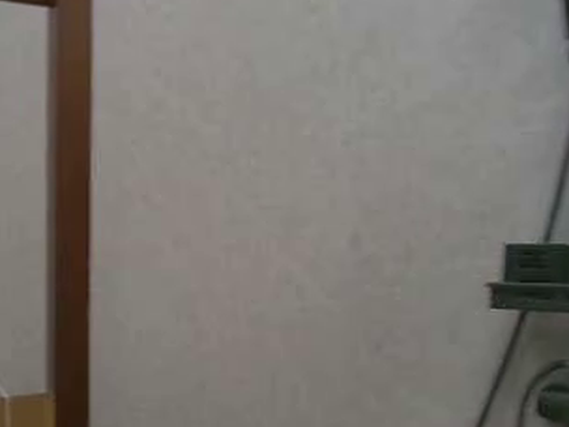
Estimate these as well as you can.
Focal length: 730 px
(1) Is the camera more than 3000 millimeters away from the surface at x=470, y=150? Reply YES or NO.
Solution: NO.
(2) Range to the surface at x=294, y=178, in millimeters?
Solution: 1593 millimeters.
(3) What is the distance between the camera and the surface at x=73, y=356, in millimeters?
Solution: 708 millimeters.
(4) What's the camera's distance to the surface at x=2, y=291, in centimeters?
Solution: 223.8 centimeters.
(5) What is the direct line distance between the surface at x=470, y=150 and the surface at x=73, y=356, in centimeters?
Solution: 87.9 centimeters.
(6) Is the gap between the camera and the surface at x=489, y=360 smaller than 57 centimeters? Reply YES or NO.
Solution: NO.
